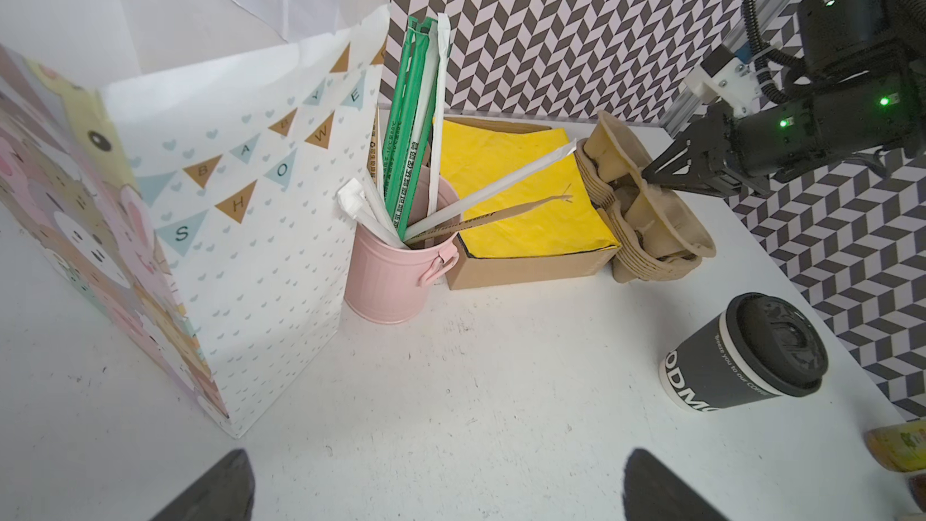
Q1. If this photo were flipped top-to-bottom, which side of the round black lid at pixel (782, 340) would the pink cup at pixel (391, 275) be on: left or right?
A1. left

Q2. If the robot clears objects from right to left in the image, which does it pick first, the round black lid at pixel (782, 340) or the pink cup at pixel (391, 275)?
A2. the round black lid

